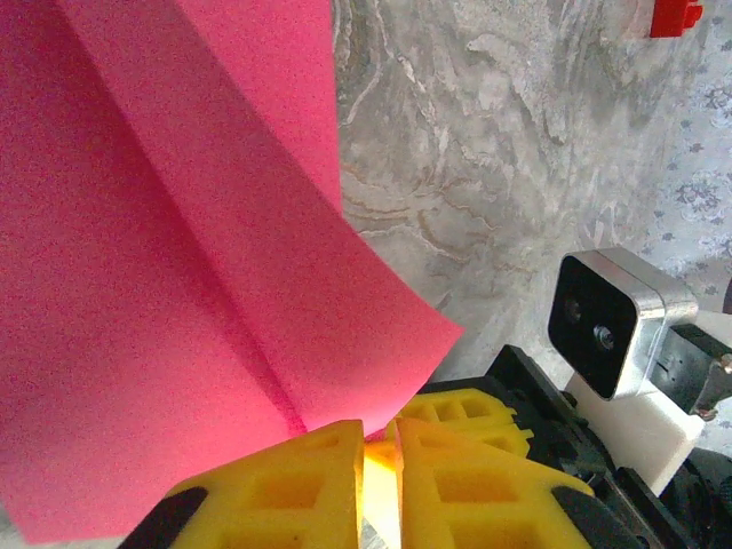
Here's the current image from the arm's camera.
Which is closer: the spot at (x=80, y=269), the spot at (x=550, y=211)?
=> spot at (x=80, y=269)
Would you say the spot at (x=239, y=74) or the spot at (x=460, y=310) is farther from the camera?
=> spot at (x=460, y=310)
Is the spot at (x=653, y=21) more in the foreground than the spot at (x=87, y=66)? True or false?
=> false
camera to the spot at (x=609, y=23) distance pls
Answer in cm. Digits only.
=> 25.1
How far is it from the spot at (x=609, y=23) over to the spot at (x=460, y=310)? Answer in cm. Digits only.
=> 18.8
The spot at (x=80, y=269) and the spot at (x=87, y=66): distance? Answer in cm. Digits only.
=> 3.6
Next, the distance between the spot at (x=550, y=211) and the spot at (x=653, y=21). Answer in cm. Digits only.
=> 17.1
